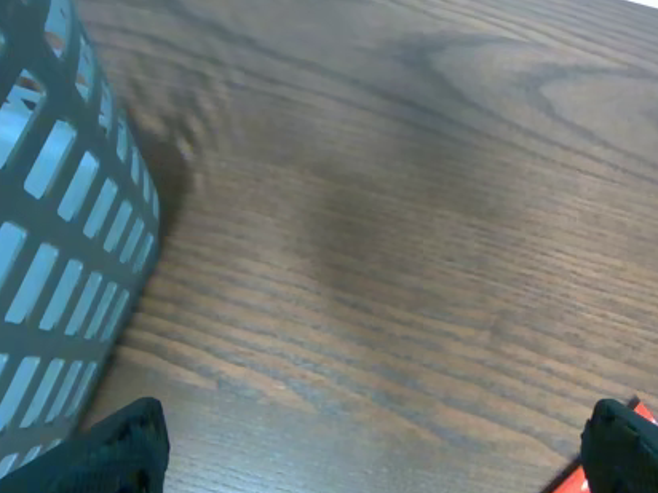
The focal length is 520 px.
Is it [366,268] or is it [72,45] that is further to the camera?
[366,268]

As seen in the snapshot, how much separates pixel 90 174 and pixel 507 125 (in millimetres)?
272

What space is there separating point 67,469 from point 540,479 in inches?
11.41

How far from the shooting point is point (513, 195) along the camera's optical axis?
0.340 meters

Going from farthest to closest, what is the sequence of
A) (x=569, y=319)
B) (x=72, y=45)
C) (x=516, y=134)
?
(x=516, y=134)
(x=569, y=319)
(x=72, y=45)

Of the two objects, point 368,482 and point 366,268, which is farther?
point 366,268

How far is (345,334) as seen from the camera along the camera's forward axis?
31.4 cm

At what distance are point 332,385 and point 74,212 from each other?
0.175 metres

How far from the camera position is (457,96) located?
36.1 centimetres

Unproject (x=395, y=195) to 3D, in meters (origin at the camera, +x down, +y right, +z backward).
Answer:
(-0.034, 0.044, -0.339)

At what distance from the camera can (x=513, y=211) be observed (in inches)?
13.26

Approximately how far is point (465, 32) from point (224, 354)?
28.4cm

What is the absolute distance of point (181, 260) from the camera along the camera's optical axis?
32.6cm

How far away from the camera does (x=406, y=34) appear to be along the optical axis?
37.6 cm

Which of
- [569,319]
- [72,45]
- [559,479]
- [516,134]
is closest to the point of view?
[72,45]

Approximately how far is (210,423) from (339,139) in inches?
7.64

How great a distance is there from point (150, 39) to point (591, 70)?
12.60 inches

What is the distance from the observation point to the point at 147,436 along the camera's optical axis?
9.0 cm

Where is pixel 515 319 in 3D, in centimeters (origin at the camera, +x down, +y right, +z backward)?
(4.6, 11.7, -31.6)

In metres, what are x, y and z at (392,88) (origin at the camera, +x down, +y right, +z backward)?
(-0.112, 0.045, -0.362)

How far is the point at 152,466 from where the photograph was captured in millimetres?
93

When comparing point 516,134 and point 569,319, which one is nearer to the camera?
point 569,319

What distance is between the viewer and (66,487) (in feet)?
0.225
